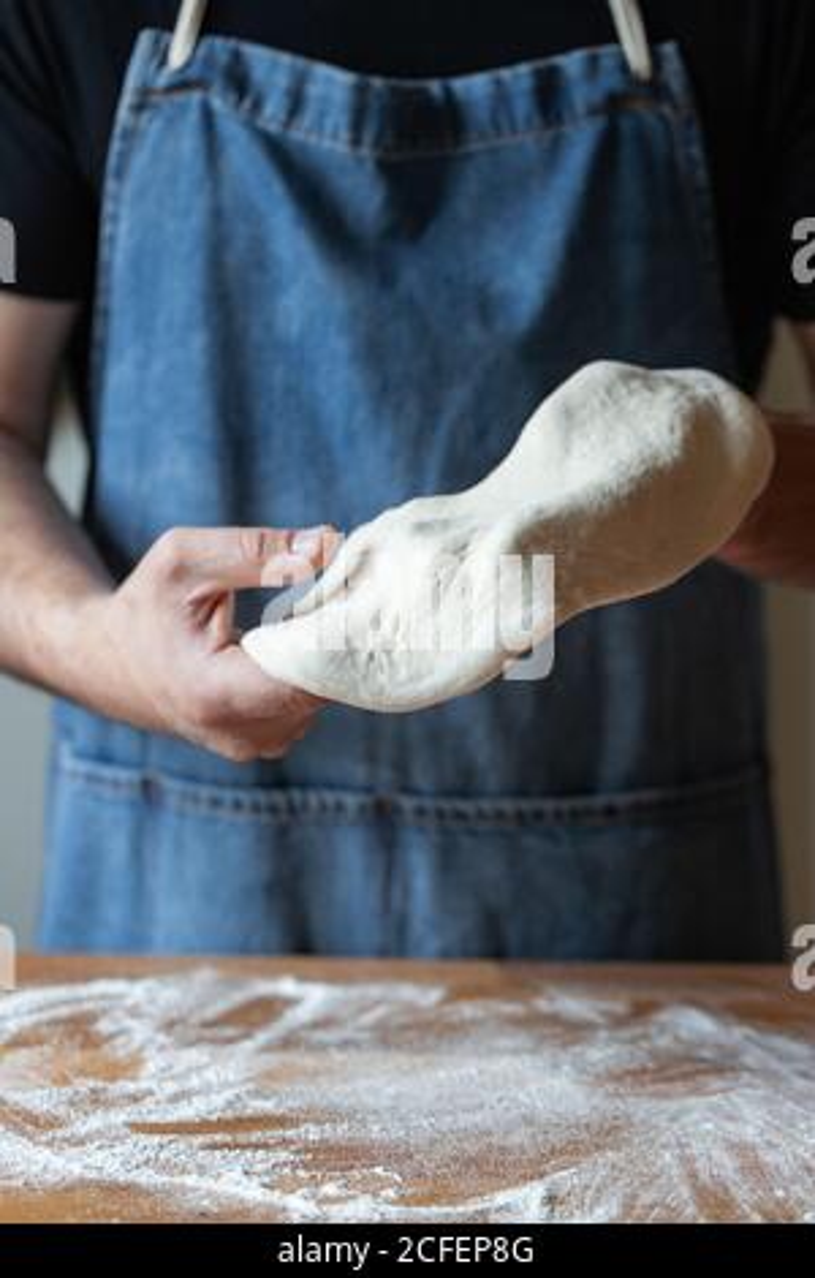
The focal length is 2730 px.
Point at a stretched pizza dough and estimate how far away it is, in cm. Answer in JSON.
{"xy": [541, 498], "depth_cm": 136.5}
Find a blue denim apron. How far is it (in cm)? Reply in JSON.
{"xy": [359, 401], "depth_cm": 163.5}
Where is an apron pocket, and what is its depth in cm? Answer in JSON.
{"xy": [408, 871], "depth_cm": 173.6}
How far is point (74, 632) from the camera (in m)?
1.542
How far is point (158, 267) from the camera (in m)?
1.654
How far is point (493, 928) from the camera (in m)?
1.754
